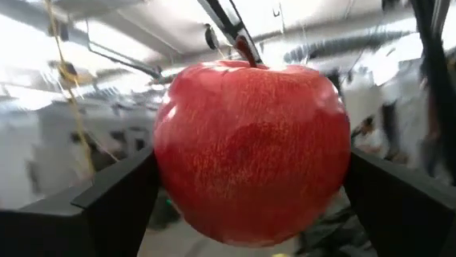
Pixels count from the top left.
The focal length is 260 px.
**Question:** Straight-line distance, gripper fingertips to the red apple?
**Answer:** The red apple is 3.4 centimeters away.

